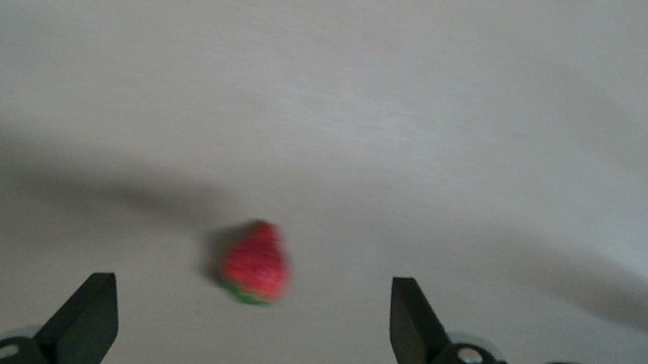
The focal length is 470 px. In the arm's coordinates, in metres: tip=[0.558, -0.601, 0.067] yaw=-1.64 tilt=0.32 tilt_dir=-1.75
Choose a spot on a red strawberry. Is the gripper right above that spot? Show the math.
Red strawberry: pixel (254, 272)
Spot straight below the gripper: (219, 237)
Gap right in the image ≈ 0.013 m
Gap up in the image ≈ -0.013 m
Image right, in the arm's axes = (cos(yaw), sin(yaw)) = (cos(-1.64), sin(-1.64)) = (-0.069, -0.998)
Image up, in the arm's axes = (-sin(yaw), cos(yaw)) = (0.998, -0.069)
Move = gap right × image right + gap up × image up = 0.013 × (-0.069, -0.998) + (-0.013) × (0.998, -0.069) = (-0.014, -0.012) m
Target = tip + move = (0.558, -0.601) + (-0.014, -0.012) = (0.544, -0.613) m
Length of the move = √((-0.014)² + (-0.012)²) = 0.018 m
Lined up (within 0.02 m)? 0.018 < 0.02, so yes
